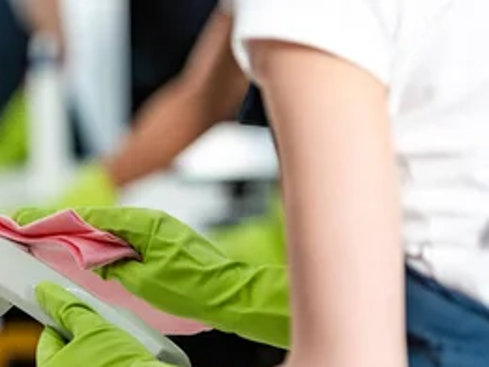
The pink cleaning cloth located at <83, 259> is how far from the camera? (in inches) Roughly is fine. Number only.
75
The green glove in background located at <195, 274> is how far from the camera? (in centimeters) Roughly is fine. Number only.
189
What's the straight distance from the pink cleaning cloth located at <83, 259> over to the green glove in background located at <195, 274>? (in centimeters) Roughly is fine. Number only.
9
